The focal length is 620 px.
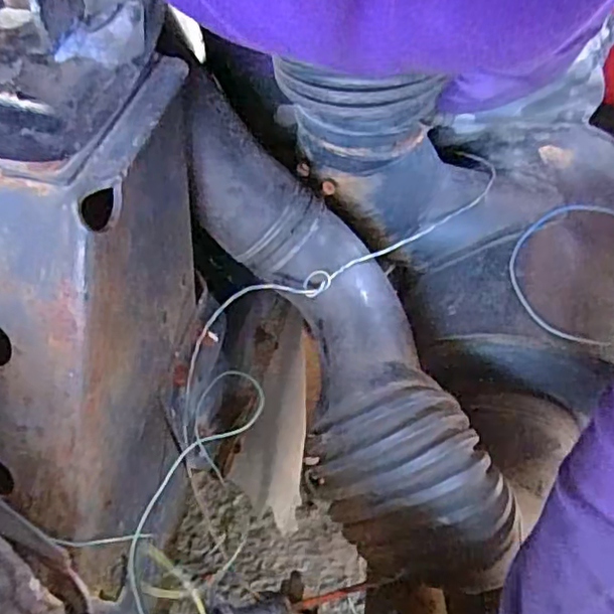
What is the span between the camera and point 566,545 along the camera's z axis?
0.24 m

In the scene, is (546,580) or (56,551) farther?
(56,551)

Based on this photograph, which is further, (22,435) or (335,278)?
(335,278)

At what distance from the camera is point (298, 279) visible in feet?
1.51

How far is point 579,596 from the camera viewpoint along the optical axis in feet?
0.75

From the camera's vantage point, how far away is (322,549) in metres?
1.00

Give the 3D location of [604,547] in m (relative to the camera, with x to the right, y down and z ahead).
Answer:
(0.110, 0.088, 0.228)

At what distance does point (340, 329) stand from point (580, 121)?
329mm

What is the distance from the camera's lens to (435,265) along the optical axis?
0.54 metres

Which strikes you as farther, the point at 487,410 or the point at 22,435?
the point at 487,410

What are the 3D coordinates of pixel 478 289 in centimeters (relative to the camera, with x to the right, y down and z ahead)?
(13.9, -1.4, 50.1)

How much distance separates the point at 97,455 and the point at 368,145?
289mm

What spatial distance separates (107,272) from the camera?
0.32 metres

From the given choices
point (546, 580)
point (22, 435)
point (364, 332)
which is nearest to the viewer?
point (546, 580)

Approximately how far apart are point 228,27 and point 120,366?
194 millimetres

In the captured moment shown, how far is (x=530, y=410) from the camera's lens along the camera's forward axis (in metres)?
0.50

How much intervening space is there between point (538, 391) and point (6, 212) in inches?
16.04

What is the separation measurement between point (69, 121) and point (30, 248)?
0.07 m

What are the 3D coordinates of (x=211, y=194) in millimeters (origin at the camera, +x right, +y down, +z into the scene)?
(-67, -79, 434)

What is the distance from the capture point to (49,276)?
12.07 inches

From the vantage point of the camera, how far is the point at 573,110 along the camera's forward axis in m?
0.57

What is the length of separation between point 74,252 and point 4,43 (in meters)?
0.10

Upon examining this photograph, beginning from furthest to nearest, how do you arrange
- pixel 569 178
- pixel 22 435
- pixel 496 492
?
pixel 569 178 > pixel 496 492 > pixel 22 435
